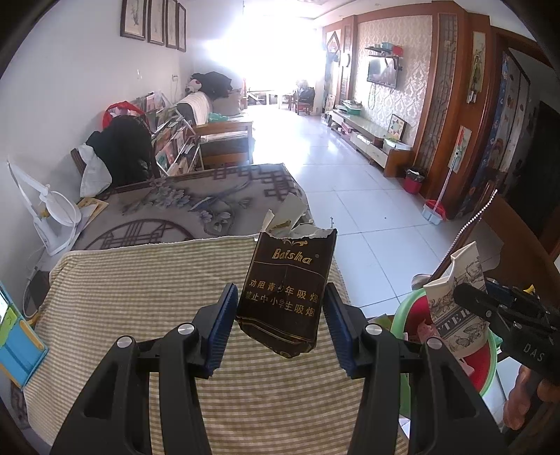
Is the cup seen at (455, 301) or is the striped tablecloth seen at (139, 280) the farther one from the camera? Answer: The striped tablecloth is deeper.
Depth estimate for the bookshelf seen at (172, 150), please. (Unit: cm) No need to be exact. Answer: Depth: 126 cm.
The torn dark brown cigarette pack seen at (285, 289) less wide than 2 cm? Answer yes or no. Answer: No
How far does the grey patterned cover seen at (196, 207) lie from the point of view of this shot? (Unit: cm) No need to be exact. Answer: Estimated at 55 cm.
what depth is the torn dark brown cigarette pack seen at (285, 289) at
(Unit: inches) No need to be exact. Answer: The torn dark brown cigarette pack seen at (285, 289) sits about 4 in away.
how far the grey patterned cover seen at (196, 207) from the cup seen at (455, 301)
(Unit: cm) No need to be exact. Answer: Just about 58 cm.
